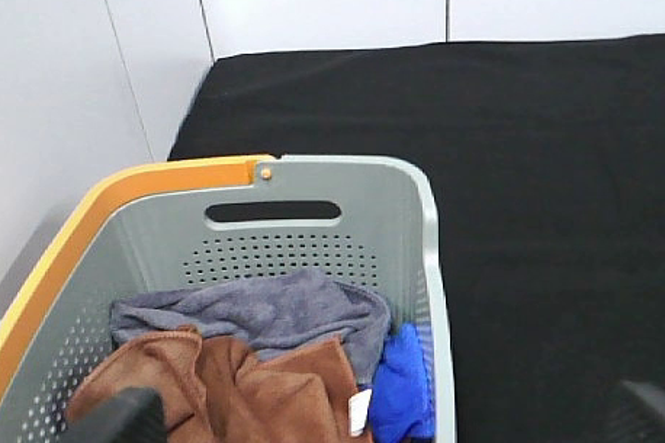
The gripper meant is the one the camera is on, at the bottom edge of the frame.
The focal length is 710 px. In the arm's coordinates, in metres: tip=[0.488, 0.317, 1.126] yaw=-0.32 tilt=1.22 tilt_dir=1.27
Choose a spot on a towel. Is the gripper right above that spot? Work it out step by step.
Towel: at (272, 440)
Where the gripper would land: below the picture
Error right in the picture ≈ -0.087 m
Error up in the picture ≈ 0.205 m
Picture right, in the arm's axes = (cos(yaw), sin(yaw)) = (cos(-0.32), sin(-0.32)) = (0.949, -0.315)
Picture up, in the arm's axes = (-sin(yaw), cos(yaw)) = (0.315, 0.949)
Move = error right · picture right + error up · picture up = -0.087 · (0.949, -0.315) + 0.205 · (0.315, 0.949) = (-0.018, 0.222) m
Goal = tip + move = (0.488, 0.317) + (-0.018, 0.222) = (0.470, 0.539) m
Length of the move = √((-0.018)² + 0.222²) = 0.223 m
Lined up (within 0.02 m)? 0.223 ≥ 0.02, so no
